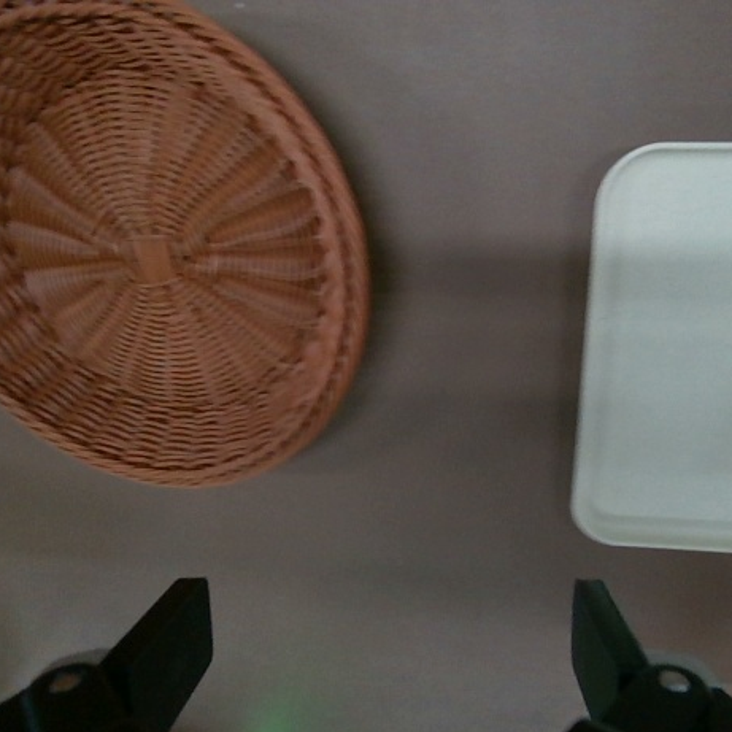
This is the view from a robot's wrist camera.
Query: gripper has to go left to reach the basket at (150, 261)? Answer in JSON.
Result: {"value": true}
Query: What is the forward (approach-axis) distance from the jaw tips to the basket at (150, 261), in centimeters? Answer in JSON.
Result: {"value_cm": 25.7}
